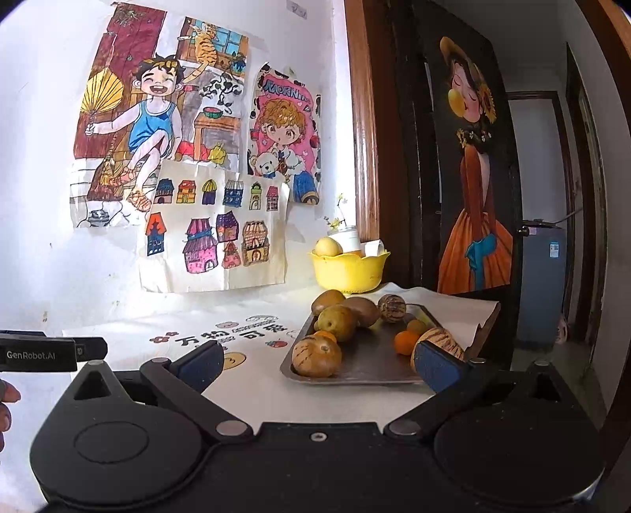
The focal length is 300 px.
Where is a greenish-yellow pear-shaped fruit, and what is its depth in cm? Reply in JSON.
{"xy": [337, 322], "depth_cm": 37.7}
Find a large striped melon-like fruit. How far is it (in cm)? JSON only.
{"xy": [316, 356], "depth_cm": 27.8}
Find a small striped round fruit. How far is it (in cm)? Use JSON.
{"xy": [391, 309], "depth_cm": 45.8}
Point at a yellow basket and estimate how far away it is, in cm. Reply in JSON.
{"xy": [349, 272], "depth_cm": 68.4}
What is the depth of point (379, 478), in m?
0.042
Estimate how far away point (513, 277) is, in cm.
130.3
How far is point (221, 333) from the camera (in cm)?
43.2
